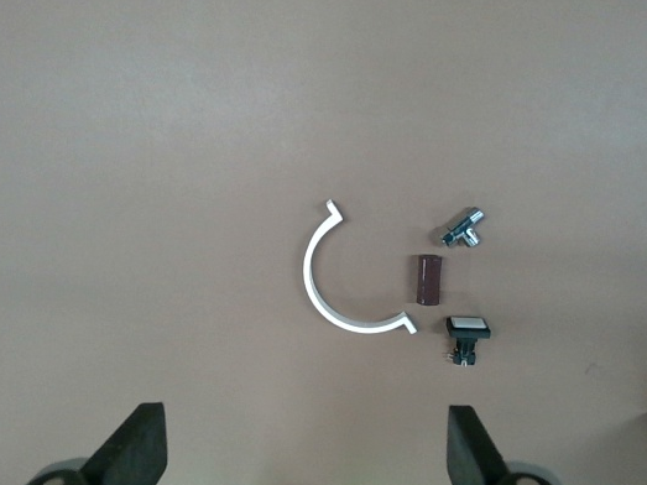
- Checking: how far is the spot at pixel (235, 473) from the spot at pixel (474, 229)?
A) 34 cm
B) 47 cm
- B
- Checking: how far is the spot at pixel (181, 235) from the spot at pixel (95, 43)?
A) 56 cm
B) 38 cm
C) 17 cm
D) 25 cm
- D
- Checking: how far is the spot at pixel (209, 206) from the spot at pixel (189, 224)?
A) 2 cm
B) 4 cm
- B
- Distance of the spot at pixel (604, 248) from the lens?
A) 150 cm
B) 37 cm
C) 59 cm
D) 94 cm
- C
- What's the distance to the spot at pixel (474, 229) from the camera position?
A) 8 cm
B) 16 cm
C) 31 cm
D) 60 cm
- D
- Find the distance between the spot at pixel (209, 206) and the camera.
A) 31 cm
B) 61 cm
C) 16 cm
- B
